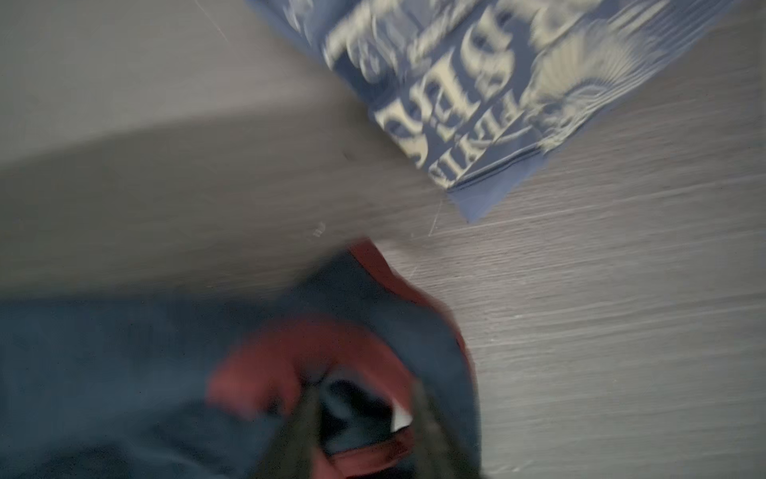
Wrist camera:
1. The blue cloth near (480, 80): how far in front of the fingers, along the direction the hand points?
About 4.3 in
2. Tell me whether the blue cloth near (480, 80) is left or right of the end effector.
Right
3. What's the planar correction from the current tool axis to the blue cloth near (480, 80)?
Right by 2.5 in, then up by 3.7 in
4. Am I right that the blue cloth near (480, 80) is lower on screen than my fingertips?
No
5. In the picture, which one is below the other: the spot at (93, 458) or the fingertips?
The spot at (93, 458)
